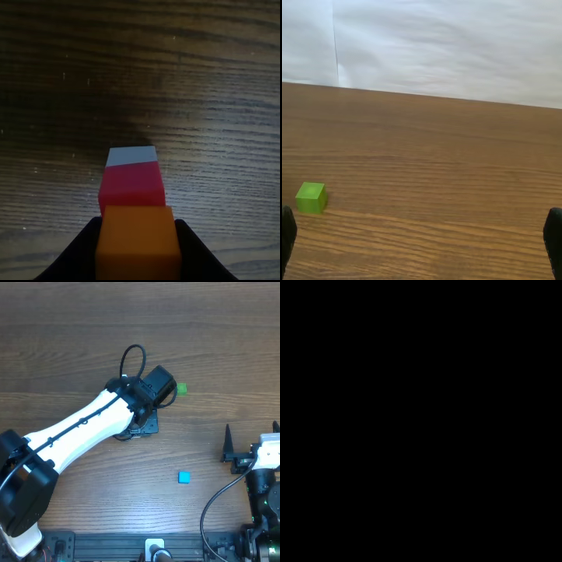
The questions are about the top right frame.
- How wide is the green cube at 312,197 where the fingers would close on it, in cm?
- 3.5 cm
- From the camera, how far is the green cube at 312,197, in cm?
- 29.5 cm
